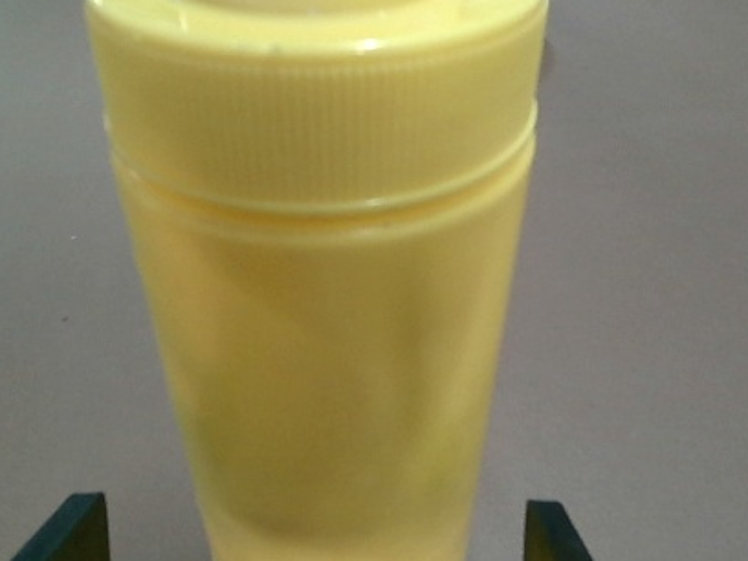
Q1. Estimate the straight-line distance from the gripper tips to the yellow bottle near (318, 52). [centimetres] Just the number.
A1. 12.2

